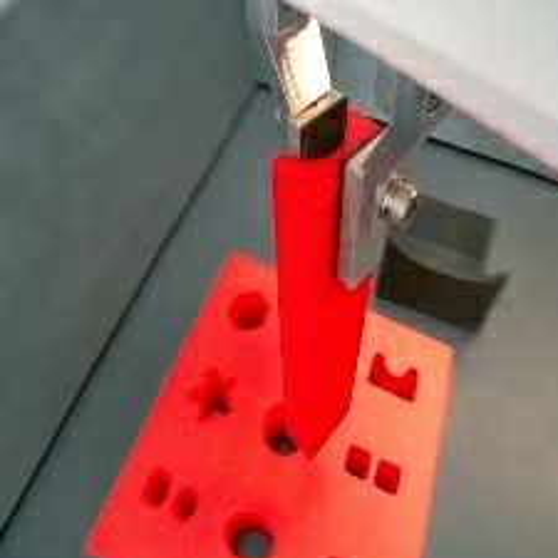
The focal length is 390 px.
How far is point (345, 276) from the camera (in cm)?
13.8
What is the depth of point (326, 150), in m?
0.128
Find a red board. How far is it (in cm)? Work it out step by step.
Pixel: (207, 469)
Edges: (154, 411), (424, 529)
Apparent span = sqrt((424 - 154)^2 + (529 - 411)^2) = 295 px
True span ≈ 22.6 cm
Distance from the camera = focal length * true span / apparent span = 390 * 22.6 / 295 = 29.9 cm
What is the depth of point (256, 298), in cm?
38.0
